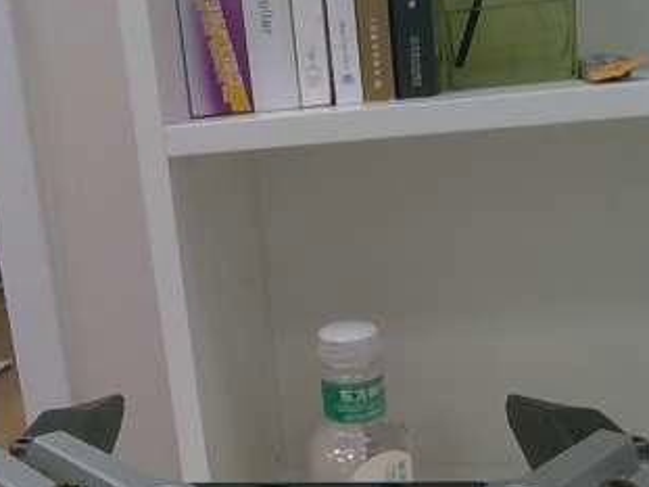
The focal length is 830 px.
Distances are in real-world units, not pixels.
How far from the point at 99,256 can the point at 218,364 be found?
0.841ft

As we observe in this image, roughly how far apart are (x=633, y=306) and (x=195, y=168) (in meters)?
0.401

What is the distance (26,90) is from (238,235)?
26.4 cm

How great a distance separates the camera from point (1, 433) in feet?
8.633

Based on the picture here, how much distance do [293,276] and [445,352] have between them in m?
0.151

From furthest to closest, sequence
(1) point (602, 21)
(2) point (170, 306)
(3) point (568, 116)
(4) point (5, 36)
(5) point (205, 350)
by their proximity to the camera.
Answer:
1. (4) point (5, 36)
2. (1) point (602, 21)
3. (5) point (205, 350)
4. (2) point (170, 306)
5. (3) point (568, 116)

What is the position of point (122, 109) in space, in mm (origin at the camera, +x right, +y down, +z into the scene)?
(-184, -122, 734)

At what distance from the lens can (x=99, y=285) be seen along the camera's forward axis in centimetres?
77.8

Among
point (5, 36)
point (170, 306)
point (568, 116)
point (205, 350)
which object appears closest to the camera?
point (568, 116)

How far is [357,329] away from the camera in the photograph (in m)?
0.528

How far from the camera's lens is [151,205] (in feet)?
1.608

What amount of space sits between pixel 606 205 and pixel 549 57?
0.624 ft

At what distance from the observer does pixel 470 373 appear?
2.435ft

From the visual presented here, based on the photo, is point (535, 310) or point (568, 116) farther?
point (535, 310)

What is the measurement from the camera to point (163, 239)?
49.4 cm

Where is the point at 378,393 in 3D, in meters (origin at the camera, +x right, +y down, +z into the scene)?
(0.034, 0.096, 0.531)

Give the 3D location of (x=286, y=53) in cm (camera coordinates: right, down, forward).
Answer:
(-2.4, -12.1, 51.8)

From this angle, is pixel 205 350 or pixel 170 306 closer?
pixel 170 306

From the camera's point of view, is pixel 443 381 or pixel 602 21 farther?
pixel 443 381

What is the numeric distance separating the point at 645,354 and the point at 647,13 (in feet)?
0.931

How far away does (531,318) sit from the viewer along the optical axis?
72.4 cm

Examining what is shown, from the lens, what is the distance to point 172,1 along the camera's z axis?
0.514 m

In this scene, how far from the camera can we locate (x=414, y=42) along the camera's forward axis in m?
0.503
